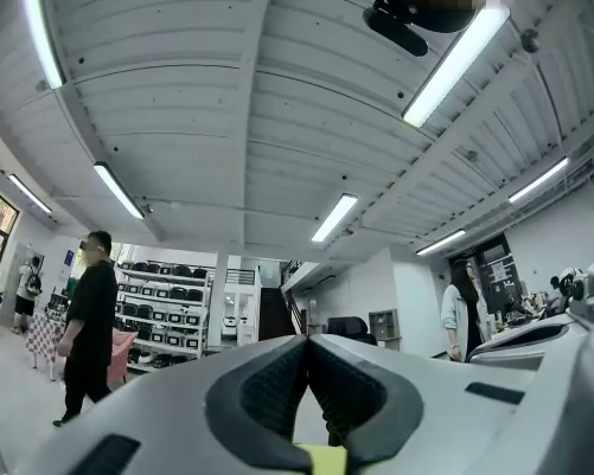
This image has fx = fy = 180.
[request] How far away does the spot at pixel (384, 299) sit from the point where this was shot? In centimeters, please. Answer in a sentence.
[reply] The camera sees the spot at pixel (384, 299) at a depth of 362.0 cm.
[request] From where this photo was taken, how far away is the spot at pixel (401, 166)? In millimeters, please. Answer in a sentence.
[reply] Along the camera's viewing axis, the spot at pixel (401, 166) is 1937 mm out.
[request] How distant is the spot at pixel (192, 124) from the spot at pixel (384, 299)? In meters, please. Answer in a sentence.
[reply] A straight line from the spot at pixel (384, 299) to the spot at pixel (192, 124) would be 4.439 m long.
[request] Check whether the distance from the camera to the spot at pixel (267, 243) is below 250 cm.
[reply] no
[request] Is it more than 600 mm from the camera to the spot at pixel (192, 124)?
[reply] yes
